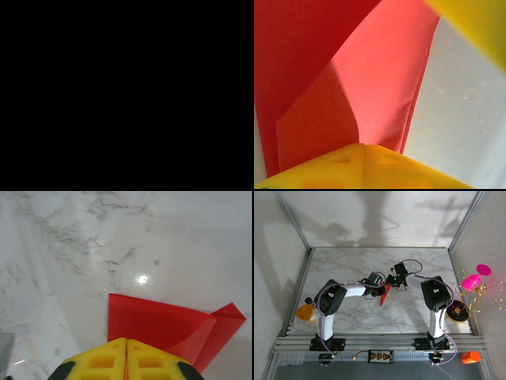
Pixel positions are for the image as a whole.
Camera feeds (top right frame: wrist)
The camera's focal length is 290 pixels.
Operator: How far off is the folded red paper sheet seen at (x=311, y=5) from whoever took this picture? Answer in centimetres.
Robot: 7.4 centimetres.
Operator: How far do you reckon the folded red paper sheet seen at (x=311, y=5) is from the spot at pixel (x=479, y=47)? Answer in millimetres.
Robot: 48 millimetres.
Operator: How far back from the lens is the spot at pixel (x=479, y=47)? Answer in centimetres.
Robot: 4.4 centimetres.
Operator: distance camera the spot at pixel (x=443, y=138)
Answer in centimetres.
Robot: 12.0 centimetres.
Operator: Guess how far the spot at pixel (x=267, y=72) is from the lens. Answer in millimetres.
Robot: 72 millimetres.
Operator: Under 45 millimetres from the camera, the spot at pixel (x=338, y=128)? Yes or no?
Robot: No.
